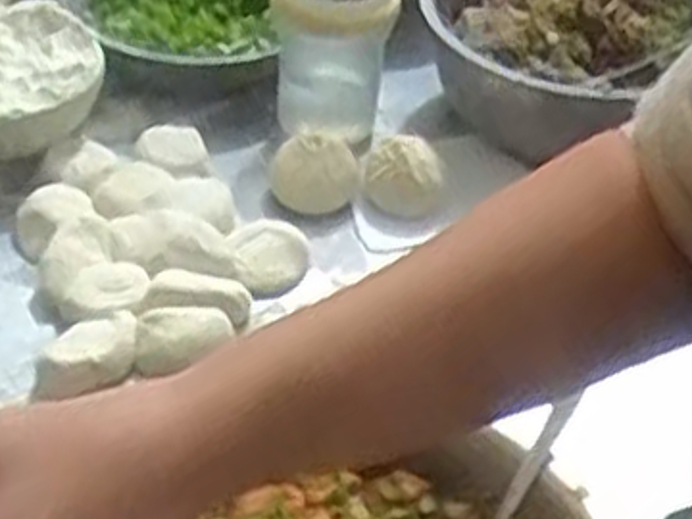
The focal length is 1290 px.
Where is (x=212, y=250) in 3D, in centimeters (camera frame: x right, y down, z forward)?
(-8.4, -0.6, 81.7)

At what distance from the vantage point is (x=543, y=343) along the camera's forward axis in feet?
1.547

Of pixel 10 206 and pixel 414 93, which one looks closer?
pixel 10 206

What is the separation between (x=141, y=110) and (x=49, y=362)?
260 mm

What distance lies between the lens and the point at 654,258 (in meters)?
0.478

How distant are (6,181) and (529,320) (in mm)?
522

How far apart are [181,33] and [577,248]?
0.587m

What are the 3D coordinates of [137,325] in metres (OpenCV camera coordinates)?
(-0.123, 0.039, 0.767)

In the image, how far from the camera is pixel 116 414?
421 mm

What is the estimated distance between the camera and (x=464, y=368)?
46.0 cm

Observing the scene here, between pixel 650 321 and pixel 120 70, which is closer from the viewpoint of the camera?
pixel 650 321

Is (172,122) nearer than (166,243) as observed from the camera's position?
No

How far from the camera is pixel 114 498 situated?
409 mm

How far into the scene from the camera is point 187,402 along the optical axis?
0.420 m

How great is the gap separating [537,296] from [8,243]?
477 millimetres

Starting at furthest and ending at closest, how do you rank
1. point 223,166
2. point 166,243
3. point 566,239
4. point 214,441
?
point 223,166, point 166,243, point 566,239, point 214,441

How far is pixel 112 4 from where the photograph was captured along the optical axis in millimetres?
982

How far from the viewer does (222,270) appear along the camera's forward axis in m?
0.812

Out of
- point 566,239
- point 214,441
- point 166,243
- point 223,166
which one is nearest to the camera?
point 214,441

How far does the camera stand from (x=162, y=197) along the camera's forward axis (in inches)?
33.02

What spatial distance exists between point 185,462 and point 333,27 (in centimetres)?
52.6

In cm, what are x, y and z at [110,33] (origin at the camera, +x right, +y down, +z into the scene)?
(-17.3, -16.6, 94.9)

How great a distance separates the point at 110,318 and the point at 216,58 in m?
0.289
